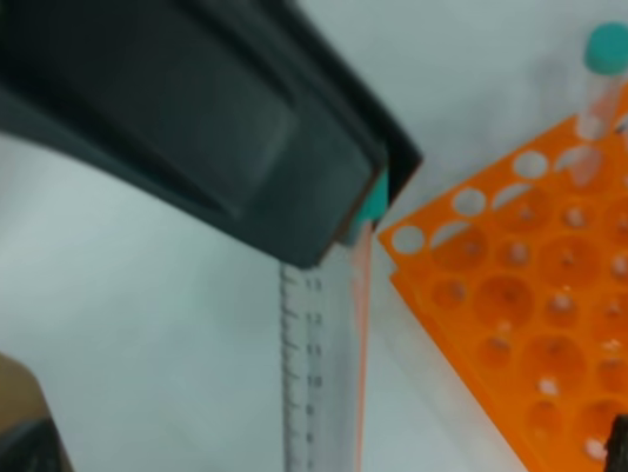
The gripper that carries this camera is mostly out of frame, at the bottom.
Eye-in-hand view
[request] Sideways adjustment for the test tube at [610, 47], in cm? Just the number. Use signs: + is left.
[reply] -12.9
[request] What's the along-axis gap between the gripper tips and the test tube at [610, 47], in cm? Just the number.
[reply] 22.9
